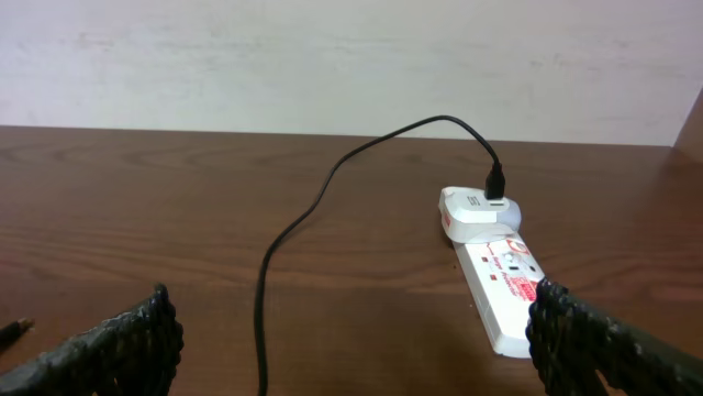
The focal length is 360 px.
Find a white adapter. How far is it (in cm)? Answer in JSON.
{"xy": [503, 274], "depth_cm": 30.5}
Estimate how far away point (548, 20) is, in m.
0.519
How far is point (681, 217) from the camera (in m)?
0.430
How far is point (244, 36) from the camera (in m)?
0.538
